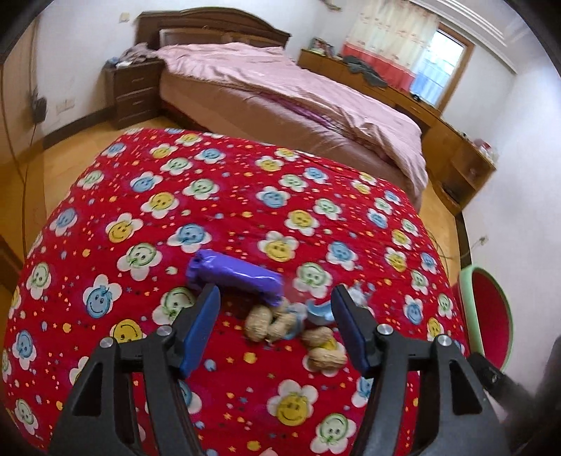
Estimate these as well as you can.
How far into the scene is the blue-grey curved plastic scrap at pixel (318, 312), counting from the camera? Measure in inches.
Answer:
approximately 6.2 inches
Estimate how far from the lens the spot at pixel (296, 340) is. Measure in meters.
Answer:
approximately 0.157 meters
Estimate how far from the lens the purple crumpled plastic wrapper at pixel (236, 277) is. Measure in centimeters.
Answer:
approximately 14.9 centimeters
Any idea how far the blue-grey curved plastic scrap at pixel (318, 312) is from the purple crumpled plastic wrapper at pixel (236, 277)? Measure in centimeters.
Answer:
approximately 6.9 centimeters
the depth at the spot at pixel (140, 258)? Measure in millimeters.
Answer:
approximately 160 millimeters
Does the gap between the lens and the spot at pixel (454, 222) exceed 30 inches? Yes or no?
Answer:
yes
